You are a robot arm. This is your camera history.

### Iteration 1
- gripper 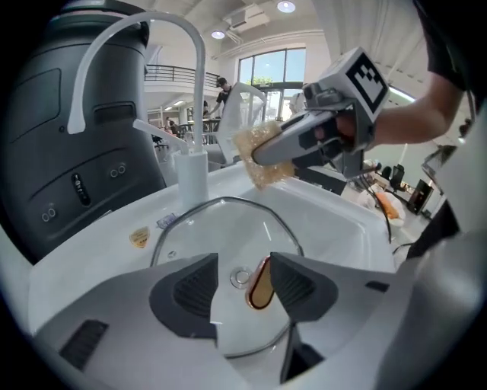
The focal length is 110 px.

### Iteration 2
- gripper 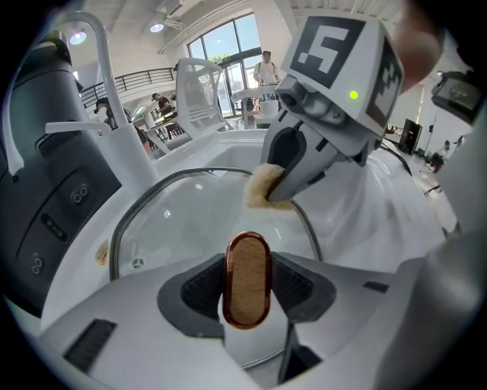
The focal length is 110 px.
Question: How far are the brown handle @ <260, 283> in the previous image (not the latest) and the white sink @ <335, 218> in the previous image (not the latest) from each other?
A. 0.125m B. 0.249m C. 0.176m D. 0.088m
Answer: B. 0.249m

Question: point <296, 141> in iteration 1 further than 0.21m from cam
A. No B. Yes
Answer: A. No

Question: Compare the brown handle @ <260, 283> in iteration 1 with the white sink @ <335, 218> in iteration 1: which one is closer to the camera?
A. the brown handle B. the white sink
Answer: A. the brown handle

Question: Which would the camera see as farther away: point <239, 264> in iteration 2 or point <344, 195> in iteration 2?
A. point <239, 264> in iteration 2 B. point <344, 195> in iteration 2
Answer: B. point <344, 195> in iteration 2

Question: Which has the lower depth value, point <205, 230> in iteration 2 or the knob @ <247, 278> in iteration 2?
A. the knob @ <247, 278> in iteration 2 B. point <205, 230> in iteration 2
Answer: A. the knob @ <247, 278> in iteration 2

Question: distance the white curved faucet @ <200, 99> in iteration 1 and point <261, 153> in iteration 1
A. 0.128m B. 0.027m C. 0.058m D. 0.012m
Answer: A. 0.128m

